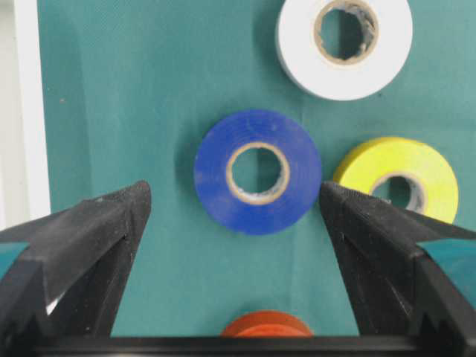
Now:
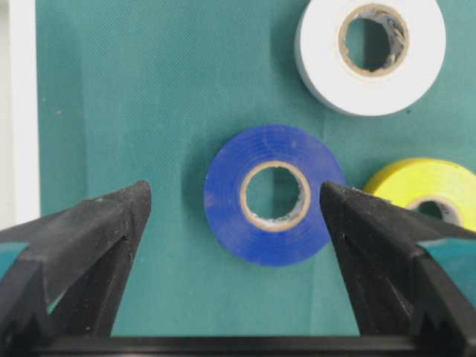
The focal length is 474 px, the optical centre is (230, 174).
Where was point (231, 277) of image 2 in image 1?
[221, 245]
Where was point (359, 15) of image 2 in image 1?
[333, 8]
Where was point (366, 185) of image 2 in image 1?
[342, 162]
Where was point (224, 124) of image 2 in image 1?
[212, 109]
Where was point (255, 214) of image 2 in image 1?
[241, 189]
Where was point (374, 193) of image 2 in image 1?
[347, 170]
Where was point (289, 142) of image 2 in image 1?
[271, 125]
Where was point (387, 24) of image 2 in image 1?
[360, 15]
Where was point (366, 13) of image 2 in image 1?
[339, 6]
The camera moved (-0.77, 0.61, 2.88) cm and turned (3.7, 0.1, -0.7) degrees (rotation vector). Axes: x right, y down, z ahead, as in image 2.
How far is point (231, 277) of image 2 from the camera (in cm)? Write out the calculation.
In image 1: (221, 245)
Lens distortion: small
Corrected for the turn = (221, 245) rotated by (-3.7, -0.1, 0.7) degrees = (219, 277)
Parallax in x = 219 - 231 = -12 px
Pixels from centre = 219 - 230 = -11 px
Depth = (focal length * move right - pixels from centre * move ahead) / parallax = (474 * (-0.77) - (-11) * 2.88) / (-12) = (-364.98 - (-31.68)) / (-12) = -333.3 / (-12) = 27.8 cm
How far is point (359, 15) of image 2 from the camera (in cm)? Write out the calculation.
In image 1: (333, 8)
Lens distortion: small
Corrected for the turn = (333, 8) rotated by (-3.7, -0.1, 0.7) degrees = (332, 43)
Parallax in y = 43 - 15 = 28 px
Pixels from centre = 43 - 174 = -131 px
Depth = (focal length * move down - pixels from centre * move ahead) / parallax = (474 * 0.61 - (-131) * 2.88) / 28 = (289.14 - (-377.28)) / 28 = 666.42 / 28 = 23.8 cm
